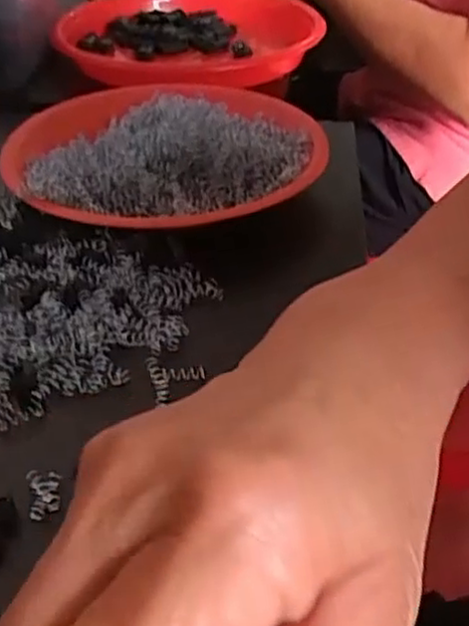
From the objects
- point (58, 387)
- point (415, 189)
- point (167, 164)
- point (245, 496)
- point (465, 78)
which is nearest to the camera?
point (245, 496)

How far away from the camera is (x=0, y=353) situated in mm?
322

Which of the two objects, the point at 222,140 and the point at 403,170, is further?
the point at 403,170

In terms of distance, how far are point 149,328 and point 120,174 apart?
116mm

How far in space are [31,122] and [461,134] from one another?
515mm

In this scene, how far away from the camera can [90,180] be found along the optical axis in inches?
15.93

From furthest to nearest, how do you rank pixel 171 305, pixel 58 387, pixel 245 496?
pixel 171 305 > pixel 58 387 > pixel 245 496

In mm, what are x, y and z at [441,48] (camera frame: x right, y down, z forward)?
(201, -257, 703)

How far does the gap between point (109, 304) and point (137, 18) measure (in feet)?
1.599

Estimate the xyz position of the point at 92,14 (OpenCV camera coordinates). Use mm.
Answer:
(-139, -290, 711)

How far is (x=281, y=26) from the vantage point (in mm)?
699

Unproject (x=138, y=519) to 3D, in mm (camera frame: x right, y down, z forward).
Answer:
(-18, 38, 131)

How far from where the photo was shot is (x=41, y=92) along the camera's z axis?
60.0 cm

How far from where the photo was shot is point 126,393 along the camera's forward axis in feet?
0.993

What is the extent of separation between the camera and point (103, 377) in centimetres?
31.0

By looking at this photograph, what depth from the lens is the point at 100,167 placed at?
409 mm

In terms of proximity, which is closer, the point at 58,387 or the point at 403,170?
the point at 58,387

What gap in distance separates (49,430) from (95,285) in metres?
0.093

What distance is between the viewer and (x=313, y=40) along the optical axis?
627mm

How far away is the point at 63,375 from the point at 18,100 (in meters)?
0.353

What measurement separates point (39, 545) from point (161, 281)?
6.04 inches

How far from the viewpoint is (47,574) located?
5.41 inches

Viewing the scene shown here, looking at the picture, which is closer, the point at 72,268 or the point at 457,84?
the point at 72,268
